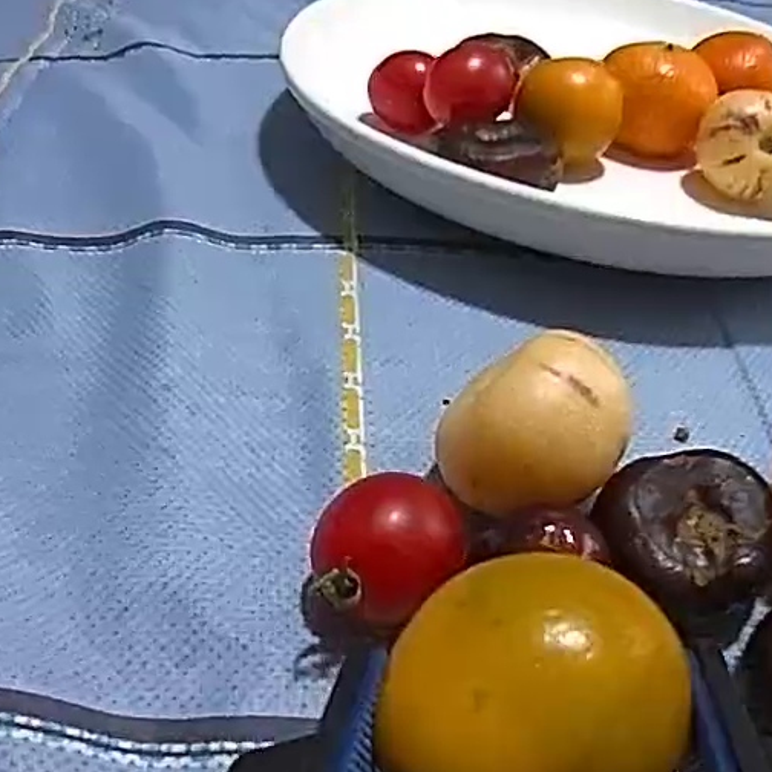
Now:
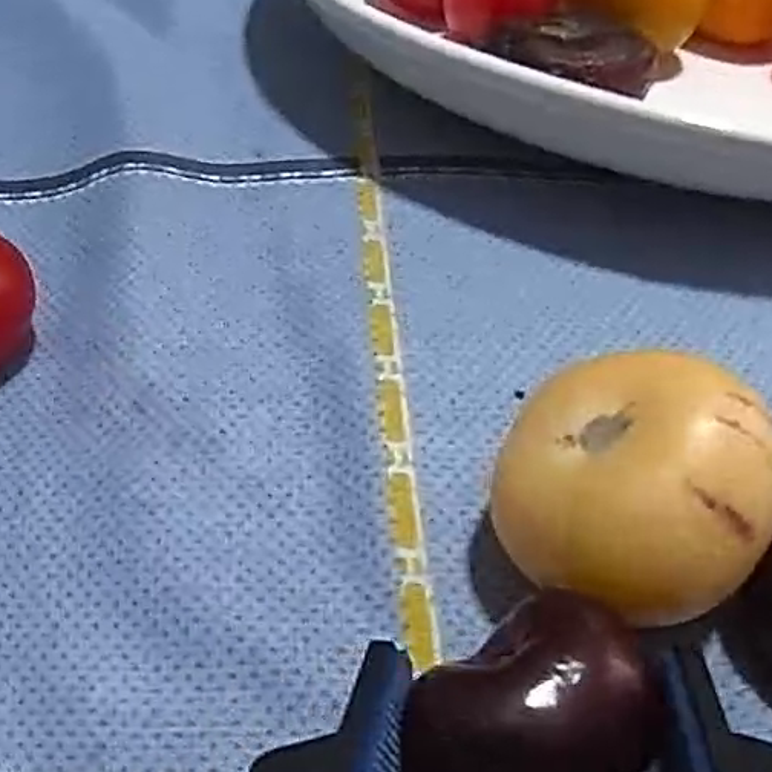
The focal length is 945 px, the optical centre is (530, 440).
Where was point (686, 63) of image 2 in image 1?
[607, 168]
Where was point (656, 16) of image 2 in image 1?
[579, 130]
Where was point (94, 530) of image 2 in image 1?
[130, 474]
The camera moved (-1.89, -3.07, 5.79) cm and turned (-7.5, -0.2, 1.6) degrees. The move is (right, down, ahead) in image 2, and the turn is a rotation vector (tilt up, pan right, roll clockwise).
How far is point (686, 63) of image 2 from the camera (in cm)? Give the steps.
In image 1: (607, 168)
Lens distortion: too large to triangulate
Estimated depth: about 25.2 cm
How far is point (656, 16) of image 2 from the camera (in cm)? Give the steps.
In image 1: (579, 130)
Lens distortion: too large to triangulate
Estimated depth: about 22.6 cm
